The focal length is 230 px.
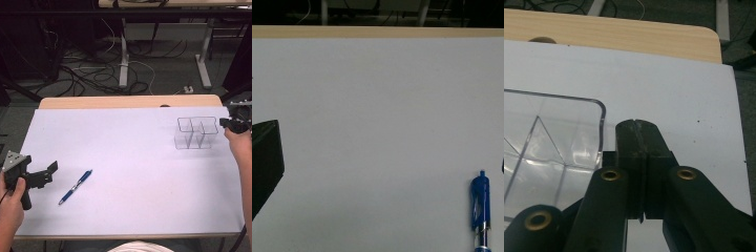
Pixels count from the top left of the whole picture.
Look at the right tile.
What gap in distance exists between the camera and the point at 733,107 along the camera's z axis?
9.66 inches

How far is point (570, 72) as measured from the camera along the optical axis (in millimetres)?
264

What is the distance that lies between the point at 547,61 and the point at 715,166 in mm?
220

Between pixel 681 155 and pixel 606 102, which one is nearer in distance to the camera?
pixel 681 155

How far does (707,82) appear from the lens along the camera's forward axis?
0.858ft

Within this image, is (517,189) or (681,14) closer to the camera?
(517,189)

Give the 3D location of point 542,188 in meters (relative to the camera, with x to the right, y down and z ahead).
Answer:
(-0.077, 0.055, 0.195)

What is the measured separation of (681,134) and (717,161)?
41 mm

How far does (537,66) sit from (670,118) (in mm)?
168

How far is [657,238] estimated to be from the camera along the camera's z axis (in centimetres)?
18.0

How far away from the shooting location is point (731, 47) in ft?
4.063

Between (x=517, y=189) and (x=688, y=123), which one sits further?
(x=688, y=123)

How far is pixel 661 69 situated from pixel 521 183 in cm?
19.2

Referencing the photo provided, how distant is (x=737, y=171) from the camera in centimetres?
21.0

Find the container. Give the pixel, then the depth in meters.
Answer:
(505, 157), 0.207 meters

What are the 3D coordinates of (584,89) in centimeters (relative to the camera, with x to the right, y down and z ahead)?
(-5.1, -4.1, 25.2)

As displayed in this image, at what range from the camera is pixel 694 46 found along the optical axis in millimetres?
324

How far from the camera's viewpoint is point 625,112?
0.784ft
